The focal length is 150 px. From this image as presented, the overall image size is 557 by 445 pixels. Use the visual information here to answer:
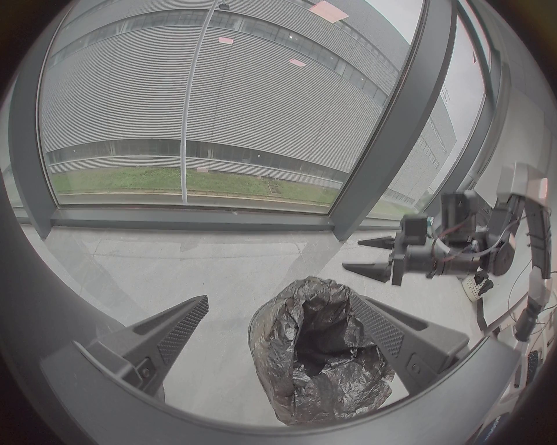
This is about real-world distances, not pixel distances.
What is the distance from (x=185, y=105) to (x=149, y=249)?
45.8 cm

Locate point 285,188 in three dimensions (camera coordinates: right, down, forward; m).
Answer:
(0.031, -0.145, 0.616)

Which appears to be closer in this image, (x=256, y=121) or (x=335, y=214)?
(x=256, y=121)

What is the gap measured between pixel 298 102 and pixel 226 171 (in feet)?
1.082

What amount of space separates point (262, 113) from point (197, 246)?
18.93 inches

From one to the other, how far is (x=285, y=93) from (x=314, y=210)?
53.0 centimetres

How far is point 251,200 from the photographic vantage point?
23.79 inches

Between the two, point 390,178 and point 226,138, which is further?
point 390,178

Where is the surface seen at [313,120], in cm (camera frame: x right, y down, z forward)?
(12.0, -35.6, 44.8)

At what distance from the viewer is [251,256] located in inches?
20.49

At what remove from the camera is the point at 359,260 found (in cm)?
69.1

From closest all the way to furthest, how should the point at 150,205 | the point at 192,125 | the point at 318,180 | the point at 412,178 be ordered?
the point at 192,125 → the point at 150,205 → the point at 318,180 → the point at 412,178

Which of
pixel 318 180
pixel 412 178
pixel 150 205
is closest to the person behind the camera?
pixel 150 205

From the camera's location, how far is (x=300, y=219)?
701 mm

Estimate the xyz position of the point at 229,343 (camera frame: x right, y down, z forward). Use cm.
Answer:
(-12.3, 30.1, 30.3)

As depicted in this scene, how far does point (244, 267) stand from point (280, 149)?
0.423 meters

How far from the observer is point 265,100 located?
0.369 meters

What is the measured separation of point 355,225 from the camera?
2.179 feet

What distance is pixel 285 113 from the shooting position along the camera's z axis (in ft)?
1.350

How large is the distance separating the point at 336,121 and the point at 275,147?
25.2 cm

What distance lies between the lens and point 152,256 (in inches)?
15.24

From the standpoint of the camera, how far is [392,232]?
1.108 meters

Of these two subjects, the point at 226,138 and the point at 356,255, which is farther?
the point at 356,255
